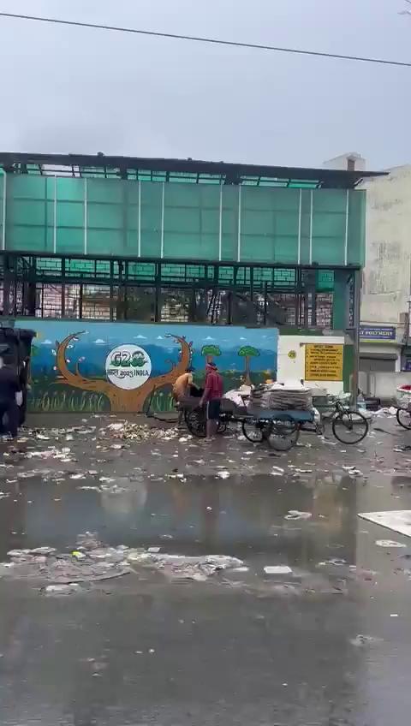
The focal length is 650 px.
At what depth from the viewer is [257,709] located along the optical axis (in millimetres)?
3557

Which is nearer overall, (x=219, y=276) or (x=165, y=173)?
(x=165, y=173)

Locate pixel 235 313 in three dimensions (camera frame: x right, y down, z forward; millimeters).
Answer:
(1479, -2464, 32625)

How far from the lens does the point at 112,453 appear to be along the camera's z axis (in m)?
12.7

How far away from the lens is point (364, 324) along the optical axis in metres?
41.6

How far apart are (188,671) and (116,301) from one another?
28011mm

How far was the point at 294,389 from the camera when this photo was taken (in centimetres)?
1338

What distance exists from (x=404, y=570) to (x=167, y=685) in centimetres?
300

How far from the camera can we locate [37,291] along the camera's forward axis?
32625mm

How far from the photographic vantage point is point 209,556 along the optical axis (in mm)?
6250

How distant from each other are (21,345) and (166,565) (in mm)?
10724

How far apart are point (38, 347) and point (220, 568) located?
1638 centimetres

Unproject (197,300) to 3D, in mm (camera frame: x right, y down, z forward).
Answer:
(-415, -3208, 33219)

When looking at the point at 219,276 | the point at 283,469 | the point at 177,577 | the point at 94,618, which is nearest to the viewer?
the point at 94,618

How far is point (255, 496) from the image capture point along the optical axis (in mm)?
9062

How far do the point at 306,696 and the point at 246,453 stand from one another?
30.5 ft

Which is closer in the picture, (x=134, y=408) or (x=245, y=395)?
(x=245, y=395)

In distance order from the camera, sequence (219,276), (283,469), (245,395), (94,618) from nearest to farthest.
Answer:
(94,618) < (283,469) < (245,395) < (219,276)

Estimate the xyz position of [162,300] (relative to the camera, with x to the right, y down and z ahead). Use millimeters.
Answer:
(-2241, -3217, 33781)

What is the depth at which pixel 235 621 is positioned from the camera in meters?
4.71

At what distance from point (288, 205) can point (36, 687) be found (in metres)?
21.5

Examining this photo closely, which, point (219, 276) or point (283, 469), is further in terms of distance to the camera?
point (219, 276)

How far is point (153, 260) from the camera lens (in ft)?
75.3
